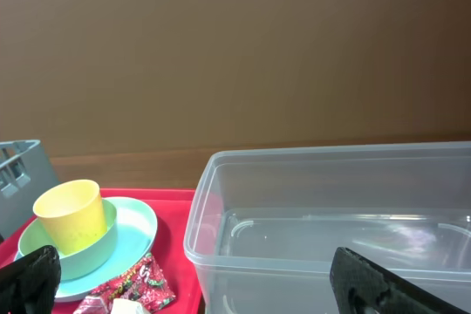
Is the red tray at (167, 201) within 220 mm of the gripper's fingertips by straight-line distance?
No.
Quick one: is the red printed snack wrapper right or left of the gripper in the frame?
left
With the cup as the goal, is the required motion of the red tray at (167, 201) to the left or to the right in the image?
left
Can you tell me whether the light blue plate at (137, 219) is within 700 mm of the gripper's fingertips in a straight line?
Yes.
versus the red printed snack wrapper, is the red tray at (167, 201) farther or closer in camera depth?
farther
From the red tray at (167, 201), is the red printed snack wrapper down or up in the frame?
down
would the gripper's fingertips end up beyond the cup after going 90 mm forward?
No.
